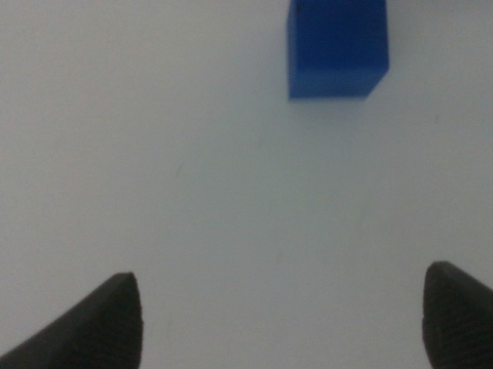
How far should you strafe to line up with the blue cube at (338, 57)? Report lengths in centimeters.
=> 3.1 centimeters to the right.
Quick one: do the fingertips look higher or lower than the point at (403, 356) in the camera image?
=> Higher.
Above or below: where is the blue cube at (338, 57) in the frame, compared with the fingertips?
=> Above.
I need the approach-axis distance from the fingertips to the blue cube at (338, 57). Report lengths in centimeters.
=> 15.1 centimeters.
